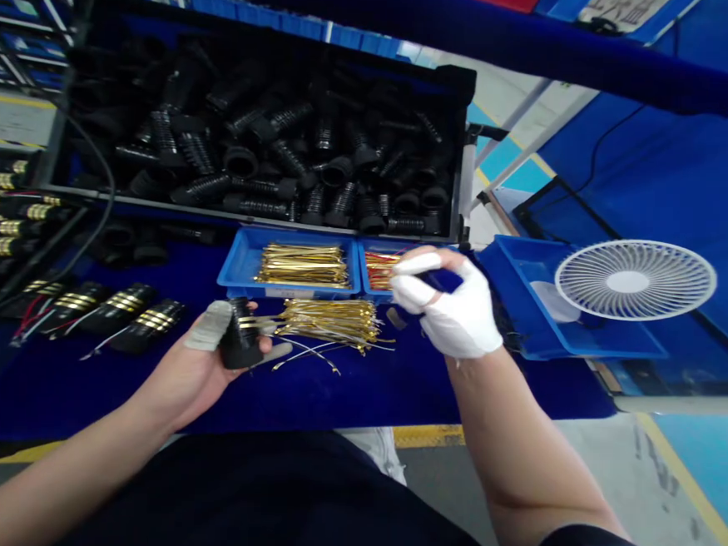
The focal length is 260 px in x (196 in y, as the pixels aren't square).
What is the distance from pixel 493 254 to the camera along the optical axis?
555mm

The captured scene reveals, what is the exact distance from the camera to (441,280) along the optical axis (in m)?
0.231

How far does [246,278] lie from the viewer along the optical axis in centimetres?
41.1

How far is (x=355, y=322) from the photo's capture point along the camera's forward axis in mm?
404

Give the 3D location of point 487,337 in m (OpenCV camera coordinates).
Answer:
(0.105, 0.073, 0.237)

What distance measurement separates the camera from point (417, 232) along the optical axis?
0.428 m

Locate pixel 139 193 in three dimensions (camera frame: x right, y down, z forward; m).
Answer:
(-0.318, -0.149, 0.333)

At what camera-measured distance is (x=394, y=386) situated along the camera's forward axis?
1.267 ft

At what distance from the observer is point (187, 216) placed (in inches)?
15.29

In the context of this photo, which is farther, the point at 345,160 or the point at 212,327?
the point at 345,160

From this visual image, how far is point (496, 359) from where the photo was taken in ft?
0.819

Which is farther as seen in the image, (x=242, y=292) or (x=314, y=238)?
(x=314, y=238)

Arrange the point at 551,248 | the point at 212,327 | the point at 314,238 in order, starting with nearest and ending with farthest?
the point at 212,327, the point at 314,238, the point at 551,248

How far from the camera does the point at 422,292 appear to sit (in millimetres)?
223

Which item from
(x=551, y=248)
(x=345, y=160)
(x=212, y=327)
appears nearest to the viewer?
(x=212, y=327)

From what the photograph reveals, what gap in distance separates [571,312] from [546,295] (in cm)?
5.2

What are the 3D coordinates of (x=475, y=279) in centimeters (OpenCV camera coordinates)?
(9.5, 0.7, 23.5)

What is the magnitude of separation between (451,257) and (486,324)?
0.086m

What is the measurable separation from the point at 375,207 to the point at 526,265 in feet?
1.439

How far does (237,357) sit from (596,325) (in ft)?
2.043

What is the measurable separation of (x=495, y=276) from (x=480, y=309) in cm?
35.2

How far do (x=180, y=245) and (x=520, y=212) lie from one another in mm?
838
